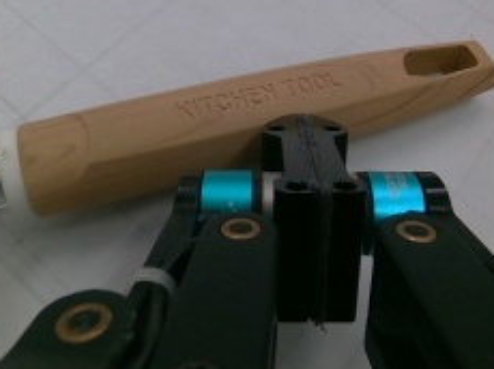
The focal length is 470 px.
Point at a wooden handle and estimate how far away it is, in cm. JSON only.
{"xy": [252, 125], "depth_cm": 9.3}
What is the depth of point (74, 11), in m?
0.133
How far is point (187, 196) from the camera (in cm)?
7.9
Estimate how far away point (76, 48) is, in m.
0.127
